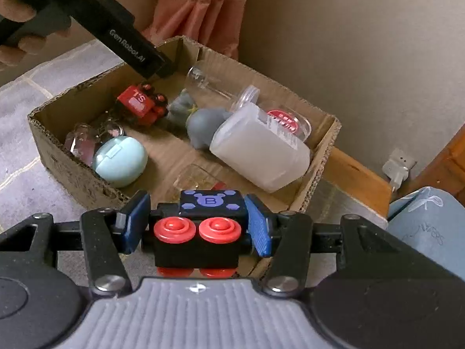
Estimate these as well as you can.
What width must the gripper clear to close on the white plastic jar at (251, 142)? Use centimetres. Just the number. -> 6.3
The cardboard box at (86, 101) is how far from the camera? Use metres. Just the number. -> 0.305
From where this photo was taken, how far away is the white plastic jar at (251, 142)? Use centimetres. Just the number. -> 26.8
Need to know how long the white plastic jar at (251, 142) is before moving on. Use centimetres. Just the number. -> 9.2
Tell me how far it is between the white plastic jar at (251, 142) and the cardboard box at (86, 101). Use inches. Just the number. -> 7.1
